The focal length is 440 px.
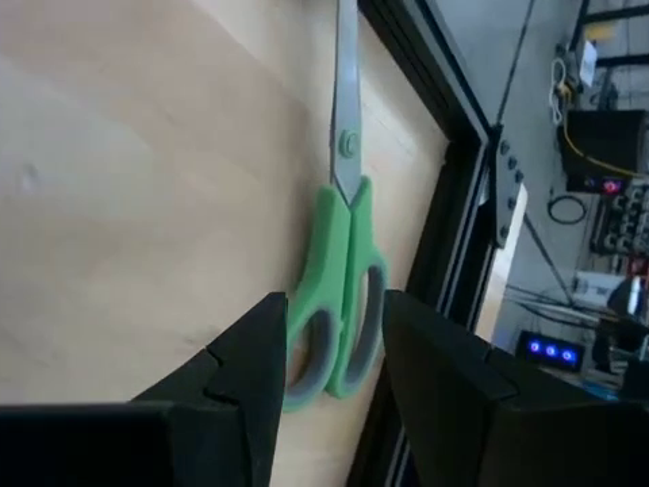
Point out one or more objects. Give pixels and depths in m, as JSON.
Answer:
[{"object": "green scissors", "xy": [331, 292], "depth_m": 0.175}]

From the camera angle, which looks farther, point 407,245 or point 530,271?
point 530,271

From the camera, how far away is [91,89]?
10.6cm

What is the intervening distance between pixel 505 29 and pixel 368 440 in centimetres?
294.0

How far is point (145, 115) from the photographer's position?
118 millimetres

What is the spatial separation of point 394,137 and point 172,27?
12.6 cm

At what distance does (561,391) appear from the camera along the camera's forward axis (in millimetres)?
62

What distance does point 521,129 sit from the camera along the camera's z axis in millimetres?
3103

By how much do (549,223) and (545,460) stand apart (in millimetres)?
4447

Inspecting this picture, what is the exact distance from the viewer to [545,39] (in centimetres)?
321.8

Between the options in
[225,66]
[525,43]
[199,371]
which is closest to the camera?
[199,371]

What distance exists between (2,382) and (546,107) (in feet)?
13.11

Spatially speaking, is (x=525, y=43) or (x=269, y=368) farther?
(x=525, y=43)

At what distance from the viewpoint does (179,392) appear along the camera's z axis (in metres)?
0.06

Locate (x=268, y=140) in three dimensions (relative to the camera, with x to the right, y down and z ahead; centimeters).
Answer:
(-2.0, -3.6, 15.4)

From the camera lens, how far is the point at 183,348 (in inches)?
5.46

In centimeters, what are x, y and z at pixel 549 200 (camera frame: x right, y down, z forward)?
(194.9, -37.0, 390.4)

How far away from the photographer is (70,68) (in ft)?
0.33
